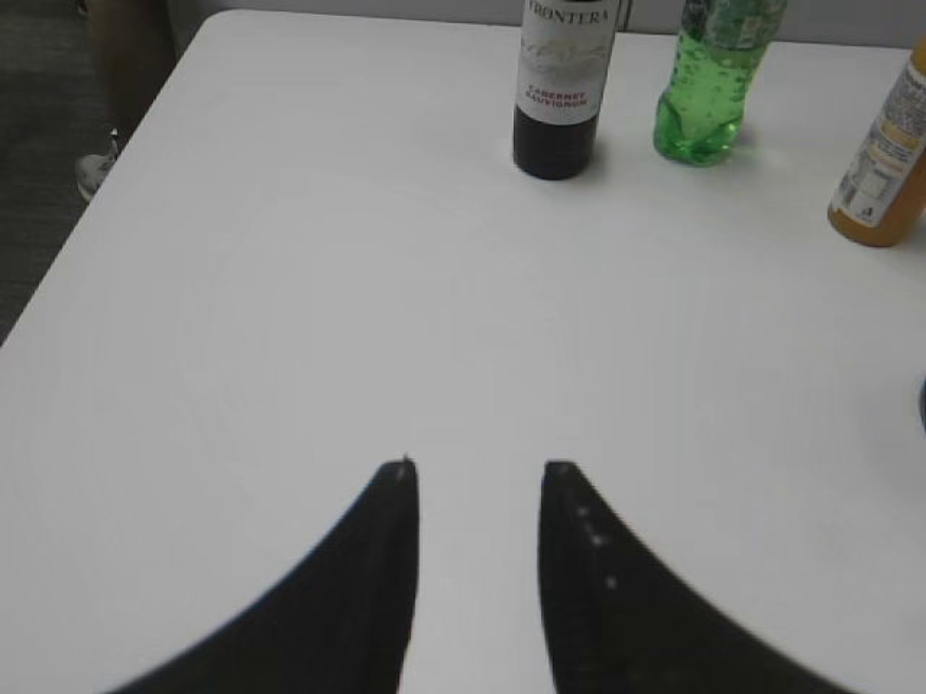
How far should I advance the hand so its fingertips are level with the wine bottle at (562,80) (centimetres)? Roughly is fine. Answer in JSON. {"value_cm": 39}
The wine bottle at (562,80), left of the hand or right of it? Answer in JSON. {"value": "right"}
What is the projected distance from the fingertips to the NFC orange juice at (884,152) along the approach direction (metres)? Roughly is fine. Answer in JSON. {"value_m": 0.35}
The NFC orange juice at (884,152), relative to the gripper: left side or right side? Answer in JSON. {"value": "right"}
